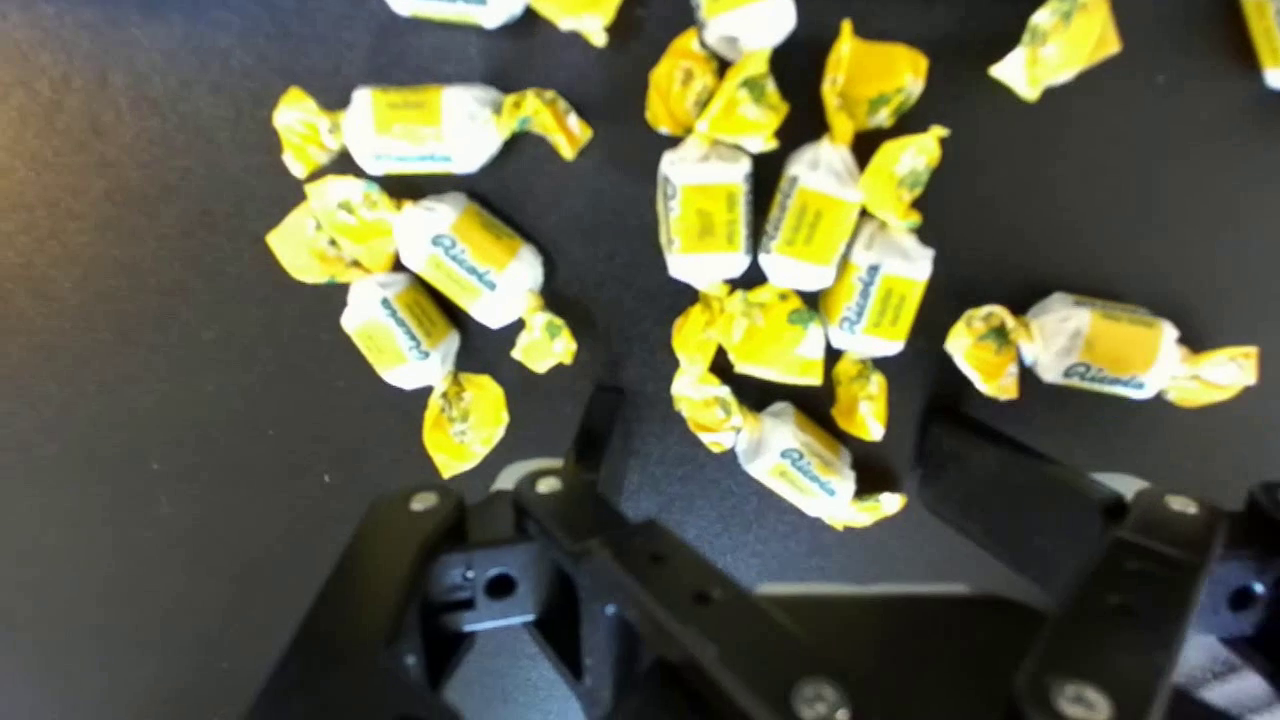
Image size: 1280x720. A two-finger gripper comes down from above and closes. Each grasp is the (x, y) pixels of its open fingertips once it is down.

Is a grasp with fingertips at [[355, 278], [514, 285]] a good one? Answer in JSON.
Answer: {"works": false, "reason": "too_narrow"}

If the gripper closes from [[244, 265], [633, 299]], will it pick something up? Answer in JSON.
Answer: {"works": true}

